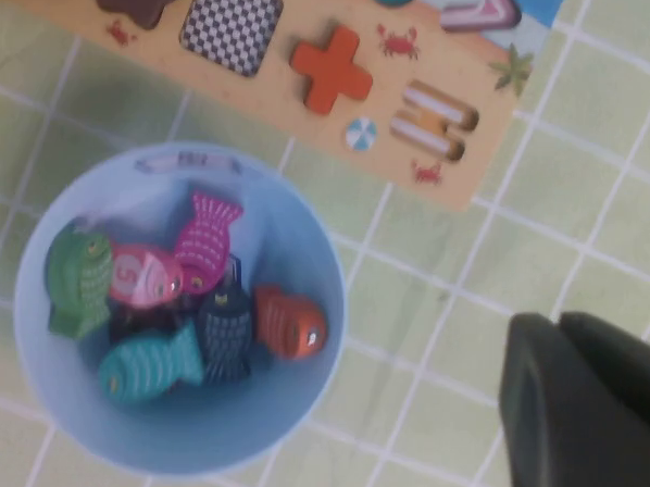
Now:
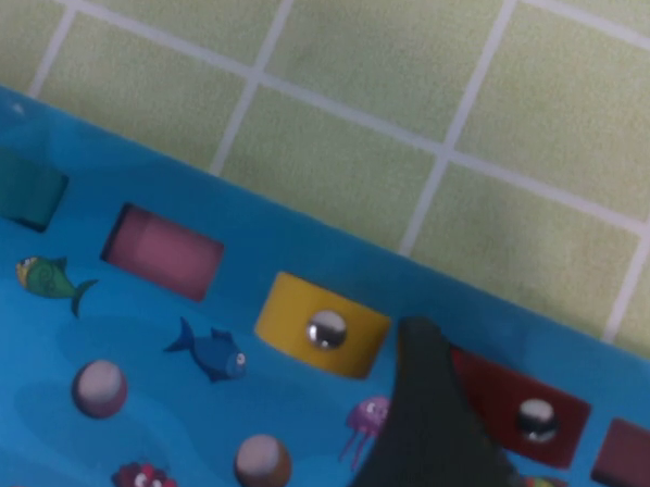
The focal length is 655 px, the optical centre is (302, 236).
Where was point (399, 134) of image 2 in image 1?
out of view
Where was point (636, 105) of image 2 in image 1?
out of view
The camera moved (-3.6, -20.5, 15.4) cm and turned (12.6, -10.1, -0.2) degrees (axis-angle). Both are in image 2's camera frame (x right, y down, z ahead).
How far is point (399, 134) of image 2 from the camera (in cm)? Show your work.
In image 1: out of view, so can't triangulate
Depth by eye ≈ 16.1 cm
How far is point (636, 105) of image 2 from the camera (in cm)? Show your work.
In image 1: out of view, so can't triangulate
Depth by eye ≈ 15.6 cm
